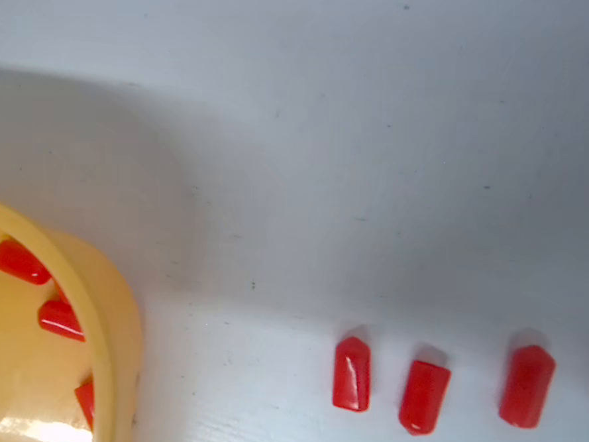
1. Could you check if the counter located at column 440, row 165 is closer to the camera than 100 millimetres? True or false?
False.
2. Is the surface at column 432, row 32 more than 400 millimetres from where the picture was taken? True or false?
False.
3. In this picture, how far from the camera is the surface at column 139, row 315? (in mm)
164 millimetres.
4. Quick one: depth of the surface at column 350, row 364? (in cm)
16.3 centimetres.
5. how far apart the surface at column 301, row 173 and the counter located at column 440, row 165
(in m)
0.045 metres.
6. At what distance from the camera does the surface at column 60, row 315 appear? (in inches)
6.0 inches.
